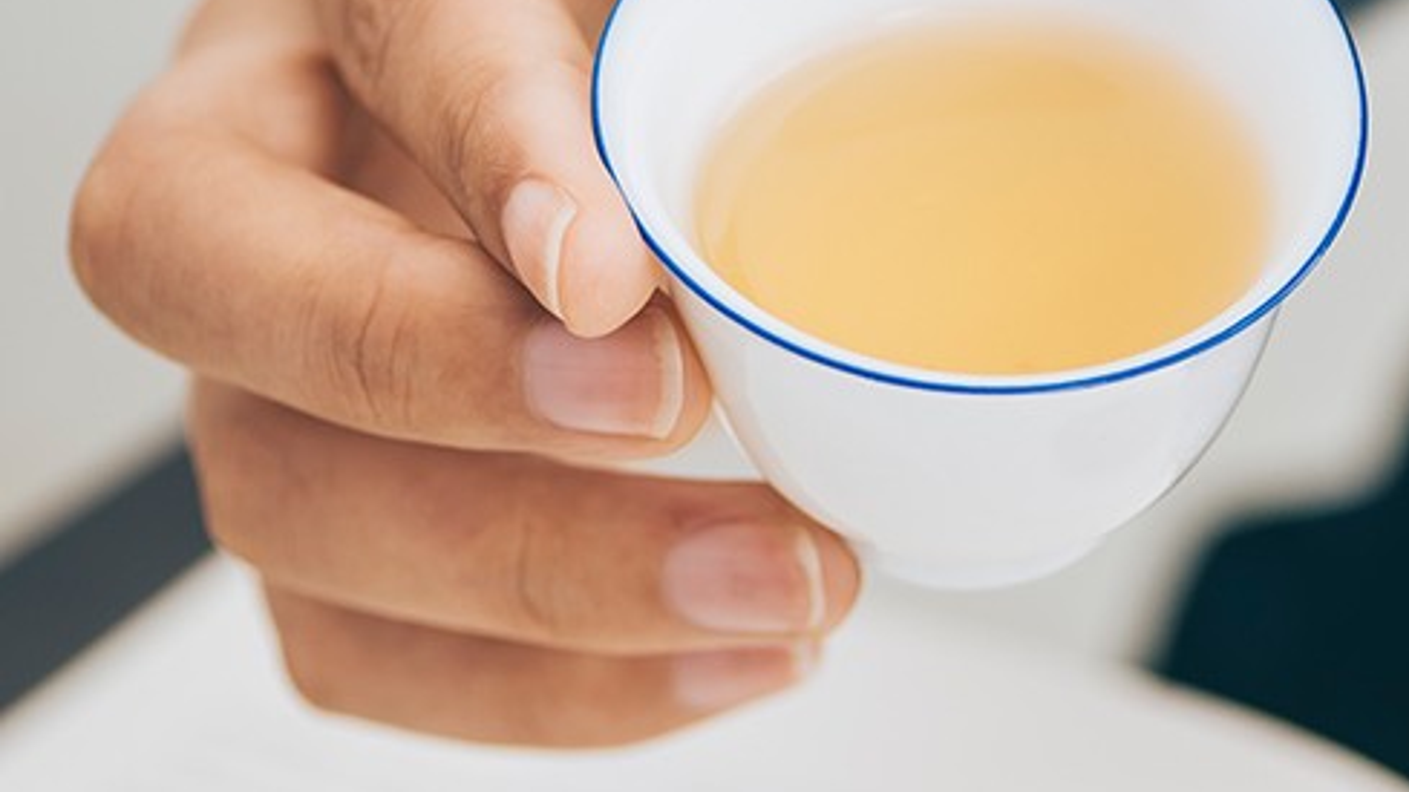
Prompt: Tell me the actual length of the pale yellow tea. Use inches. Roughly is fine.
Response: 2 inches

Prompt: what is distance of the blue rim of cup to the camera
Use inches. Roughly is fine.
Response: 15 inches

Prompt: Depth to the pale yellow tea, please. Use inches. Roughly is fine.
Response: 16 inches

